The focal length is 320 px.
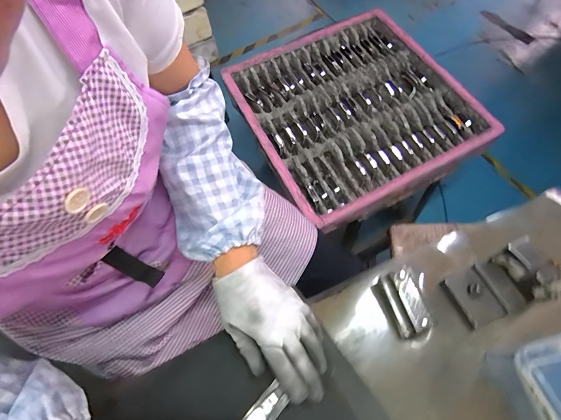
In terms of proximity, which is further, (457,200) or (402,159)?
(457,200)

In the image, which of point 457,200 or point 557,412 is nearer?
point 557,412

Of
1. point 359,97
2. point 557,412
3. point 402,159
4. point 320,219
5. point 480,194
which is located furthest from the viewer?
point 480,194

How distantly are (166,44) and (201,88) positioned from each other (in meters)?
0.09

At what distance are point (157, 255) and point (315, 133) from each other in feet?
1.82

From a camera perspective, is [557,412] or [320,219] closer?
[557,412]

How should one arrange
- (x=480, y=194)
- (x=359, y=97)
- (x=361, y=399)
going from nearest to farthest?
(x=361, y=399) → (x=359, y=97) → (x=480, y=194)

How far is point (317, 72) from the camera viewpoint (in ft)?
3.02

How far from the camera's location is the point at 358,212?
74.2cm

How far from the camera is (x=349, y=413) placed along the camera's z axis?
359 mm

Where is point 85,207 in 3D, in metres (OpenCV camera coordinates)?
(-0.143, -0.002, 0.238)

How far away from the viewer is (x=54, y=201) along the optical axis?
214 mm

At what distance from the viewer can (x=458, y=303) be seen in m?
0.39

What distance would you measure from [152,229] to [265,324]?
199mm

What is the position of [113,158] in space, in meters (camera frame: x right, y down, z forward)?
(-0.134, -0.042, 0.257)

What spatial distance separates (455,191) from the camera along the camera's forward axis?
1.58 meters

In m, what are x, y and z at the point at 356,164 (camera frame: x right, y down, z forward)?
(0.193, -0.117, 0.797)

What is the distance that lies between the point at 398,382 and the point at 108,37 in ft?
1.44

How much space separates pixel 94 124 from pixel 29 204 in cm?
6.8

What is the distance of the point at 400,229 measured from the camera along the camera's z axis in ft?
2.87

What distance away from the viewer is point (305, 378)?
0.34m

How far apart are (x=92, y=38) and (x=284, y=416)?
0.38 meters

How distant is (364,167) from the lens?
799mm
